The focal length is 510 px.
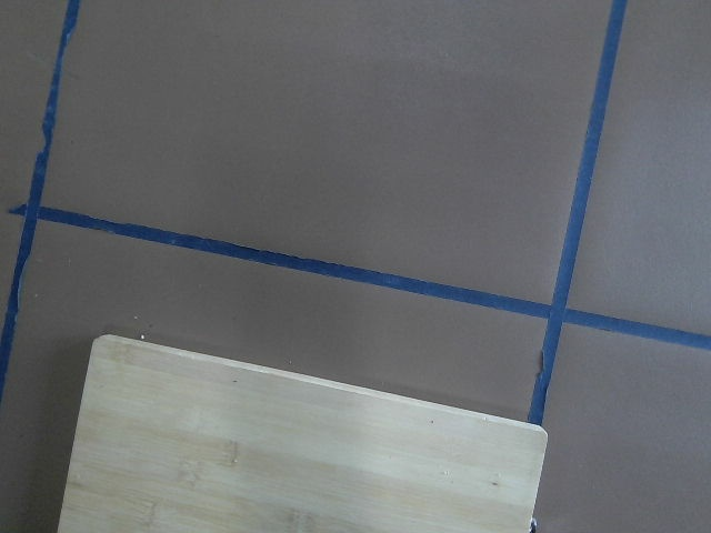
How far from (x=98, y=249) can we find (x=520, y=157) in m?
0.322

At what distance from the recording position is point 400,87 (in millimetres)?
378

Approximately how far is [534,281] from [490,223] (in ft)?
0.172

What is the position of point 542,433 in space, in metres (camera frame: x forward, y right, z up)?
(0.357, 0.129, -0.117)

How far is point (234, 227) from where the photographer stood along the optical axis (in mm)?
384

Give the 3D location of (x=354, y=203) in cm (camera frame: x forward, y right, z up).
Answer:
(37.9, -0.1, 4.5)

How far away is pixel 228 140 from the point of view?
385 millimetres

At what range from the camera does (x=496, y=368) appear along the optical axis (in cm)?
37.2

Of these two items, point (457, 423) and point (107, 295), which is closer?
point (457, 423)

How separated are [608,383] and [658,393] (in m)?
0.036

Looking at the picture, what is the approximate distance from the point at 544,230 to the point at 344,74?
186 millimetres

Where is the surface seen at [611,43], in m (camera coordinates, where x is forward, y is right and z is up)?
(0.370, 0.184, 0.160)

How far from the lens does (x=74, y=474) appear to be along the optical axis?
0.374m

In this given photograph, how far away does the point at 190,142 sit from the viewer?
0.386 m

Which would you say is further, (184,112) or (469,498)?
(184,112)

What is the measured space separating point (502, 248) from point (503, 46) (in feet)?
0.484

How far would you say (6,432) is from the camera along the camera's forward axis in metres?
0.392

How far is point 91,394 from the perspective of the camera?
37.4 cm

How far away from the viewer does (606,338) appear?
369 mm

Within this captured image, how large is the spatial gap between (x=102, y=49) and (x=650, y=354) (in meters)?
0.464
